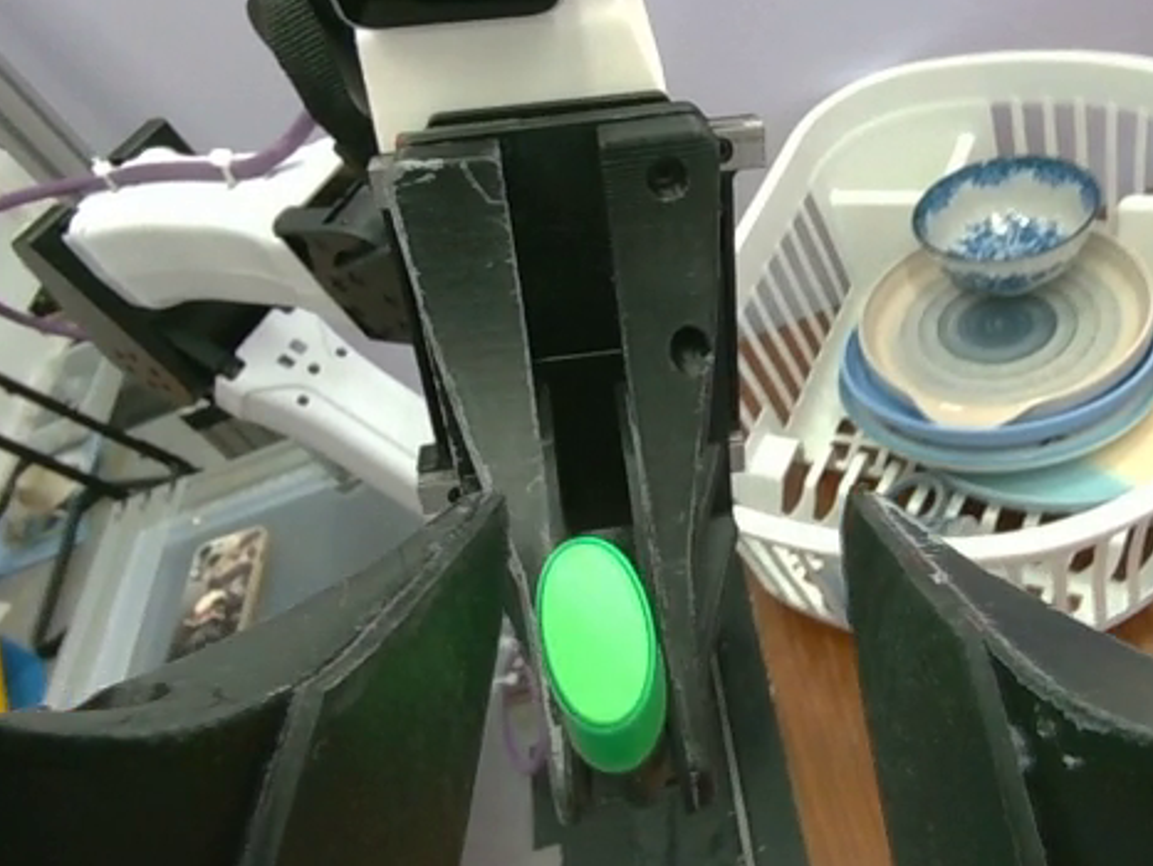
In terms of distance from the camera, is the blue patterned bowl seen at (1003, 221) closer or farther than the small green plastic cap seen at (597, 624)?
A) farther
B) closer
A
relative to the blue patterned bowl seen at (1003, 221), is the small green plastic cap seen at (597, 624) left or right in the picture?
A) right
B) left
B
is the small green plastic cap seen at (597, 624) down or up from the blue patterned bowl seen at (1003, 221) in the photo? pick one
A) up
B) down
B
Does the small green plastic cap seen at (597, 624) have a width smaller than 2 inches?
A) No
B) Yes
B
